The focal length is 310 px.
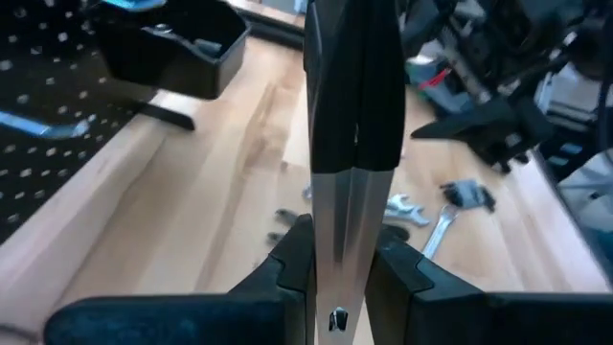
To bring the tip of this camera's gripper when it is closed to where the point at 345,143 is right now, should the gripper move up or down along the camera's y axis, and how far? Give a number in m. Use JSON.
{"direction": "up", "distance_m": 0.025}

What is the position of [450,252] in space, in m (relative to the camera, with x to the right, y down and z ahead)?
(0.168, 0.092, 0.368)

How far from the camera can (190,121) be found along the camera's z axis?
39.1 centimetres

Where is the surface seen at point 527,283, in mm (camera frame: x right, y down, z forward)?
(260, 128, 366)

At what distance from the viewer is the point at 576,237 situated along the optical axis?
447 mm

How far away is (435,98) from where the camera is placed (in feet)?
1.912

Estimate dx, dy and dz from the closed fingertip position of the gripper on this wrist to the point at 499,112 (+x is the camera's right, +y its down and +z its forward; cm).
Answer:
(14.6, -7.1, 14.4)

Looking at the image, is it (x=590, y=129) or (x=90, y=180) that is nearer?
(x=90, y=180)

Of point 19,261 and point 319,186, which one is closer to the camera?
point 319,186

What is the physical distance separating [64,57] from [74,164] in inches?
4.09

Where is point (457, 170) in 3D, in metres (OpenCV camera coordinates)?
(0.232, -0.008, 0.485)

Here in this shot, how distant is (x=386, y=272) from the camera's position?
71 mm

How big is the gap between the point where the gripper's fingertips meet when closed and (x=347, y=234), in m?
0.042

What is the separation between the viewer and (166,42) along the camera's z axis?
261 millimetres

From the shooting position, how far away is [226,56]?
279mm

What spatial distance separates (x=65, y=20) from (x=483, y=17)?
1.145 feet

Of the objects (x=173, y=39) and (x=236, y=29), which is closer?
(x=173, y=39)

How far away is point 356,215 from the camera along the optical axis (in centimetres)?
6.6

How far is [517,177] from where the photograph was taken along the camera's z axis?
1.685 feet

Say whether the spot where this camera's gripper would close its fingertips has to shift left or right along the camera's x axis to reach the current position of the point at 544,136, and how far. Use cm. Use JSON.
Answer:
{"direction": "right", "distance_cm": 17.9}

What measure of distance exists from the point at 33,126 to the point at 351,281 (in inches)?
11.57

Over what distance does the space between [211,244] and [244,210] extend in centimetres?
5.3

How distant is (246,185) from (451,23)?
0.267 meters

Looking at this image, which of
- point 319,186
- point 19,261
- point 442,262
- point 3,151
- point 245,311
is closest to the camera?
point 245,311

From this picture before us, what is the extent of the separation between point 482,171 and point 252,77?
407 mm

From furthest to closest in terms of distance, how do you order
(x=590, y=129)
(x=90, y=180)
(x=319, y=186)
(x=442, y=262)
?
(x=590, y=129)
(x=442, y=262)
(x=90, y=180)
(x=319, y=186)

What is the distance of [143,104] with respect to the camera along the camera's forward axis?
390 millimetres
